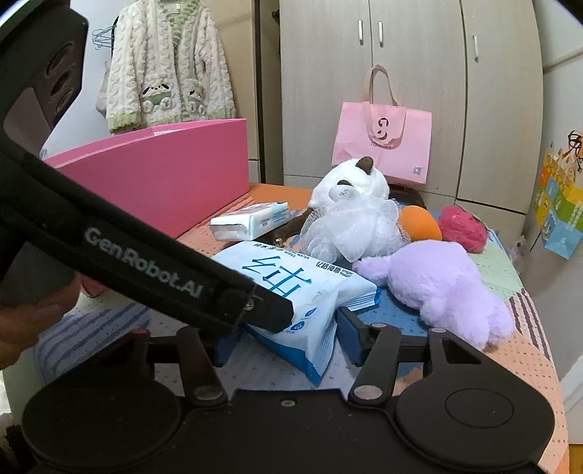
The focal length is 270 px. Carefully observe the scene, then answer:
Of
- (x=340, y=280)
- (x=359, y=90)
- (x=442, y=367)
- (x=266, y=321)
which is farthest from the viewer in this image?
(x=359, y=90)

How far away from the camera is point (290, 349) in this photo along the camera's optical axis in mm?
128

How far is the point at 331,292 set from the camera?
142 millimetres

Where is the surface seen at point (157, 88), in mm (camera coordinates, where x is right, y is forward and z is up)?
(-465, 767, 595)

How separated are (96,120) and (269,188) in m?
1.366

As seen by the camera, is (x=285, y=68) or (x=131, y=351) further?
(x=285, y=68)

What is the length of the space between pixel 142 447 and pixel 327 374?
0.107 meters

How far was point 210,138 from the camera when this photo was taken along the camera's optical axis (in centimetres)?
28.2

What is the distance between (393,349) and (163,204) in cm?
23.6

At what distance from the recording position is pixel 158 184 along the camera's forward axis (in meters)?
0.227

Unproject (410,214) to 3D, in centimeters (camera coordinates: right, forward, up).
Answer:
(11.3, 23.0, 3.6)

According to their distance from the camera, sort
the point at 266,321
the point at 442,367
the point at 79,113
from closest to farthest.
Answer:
the point at 442,367 → the point at 266,321 → the point at 79,113

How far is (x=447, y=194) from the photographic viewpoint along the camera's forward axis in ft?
2.848

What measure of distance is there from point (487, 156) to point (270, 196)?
871 mm

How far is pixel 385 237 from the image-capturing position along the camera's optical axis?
0.654ft

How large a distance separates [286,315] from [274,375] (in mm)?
40

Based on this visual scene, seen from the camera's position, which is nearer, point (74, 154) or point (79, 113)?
point (74, 154)

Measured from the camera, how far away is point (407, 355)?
85mm

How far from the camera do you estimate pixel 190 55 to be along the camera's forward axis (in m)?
0.830

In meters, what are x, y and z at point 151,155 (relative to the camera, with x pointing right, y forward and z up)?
(-0.121, 0.210, 0.087)

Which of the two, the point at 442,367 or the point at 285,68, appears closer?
the point at 442,367

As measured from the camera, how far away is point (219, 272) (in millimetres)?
69

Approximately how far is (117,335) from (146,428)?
137 mm
